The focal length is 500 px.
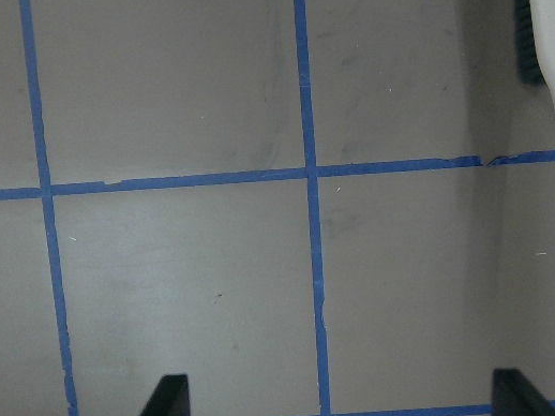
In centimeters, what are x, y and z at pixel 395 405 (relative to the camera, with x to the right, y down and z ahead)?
(11.4, 19.0, 47.3)

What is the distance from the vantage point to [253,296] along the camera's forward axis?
1.532 feet

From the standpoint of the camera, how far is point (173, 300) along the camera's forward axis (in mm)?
472

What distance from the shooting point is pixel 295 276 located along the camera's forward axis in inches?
18.18

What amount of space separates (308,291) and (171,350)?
142 mm

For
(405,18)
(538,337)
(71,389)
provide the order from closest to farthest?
1. (405,18)
2. (538,337)
3. (71,389)

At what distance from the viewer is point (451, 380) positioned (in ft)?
1.53

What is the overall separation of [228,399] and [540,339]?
30.2 cm

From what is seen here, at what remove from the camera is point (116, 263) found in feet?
1.54

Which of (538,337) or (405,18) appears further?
(538,337)

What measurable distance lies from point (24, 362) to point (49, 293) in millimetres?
76

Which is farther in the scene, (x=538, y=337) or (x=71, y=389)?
(x=71, y=389)

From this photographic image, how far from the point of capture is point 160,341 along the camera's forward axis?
47.9cm

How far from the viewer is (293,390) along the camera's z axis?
1.566 ft

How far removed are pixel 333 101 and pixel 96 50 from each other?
214 millimetres

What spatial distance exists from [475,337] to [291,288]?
17.9 cm

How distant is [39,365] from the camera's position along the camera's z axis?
0.49 m

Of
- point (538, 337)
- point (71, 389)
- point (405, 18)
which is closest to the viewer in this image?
point (405, 18)

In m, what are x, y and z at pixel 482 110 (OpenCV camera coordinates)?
(0.183, -0.086, 0.430)

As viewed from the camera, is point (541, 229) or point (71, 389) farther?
point (71, 389)

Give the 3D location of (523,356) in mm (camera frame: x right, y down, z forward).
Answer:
(233, 141, 458)

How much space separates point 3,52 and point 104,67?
0.09 meters

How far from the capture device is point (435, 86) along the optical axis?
16.94 inches
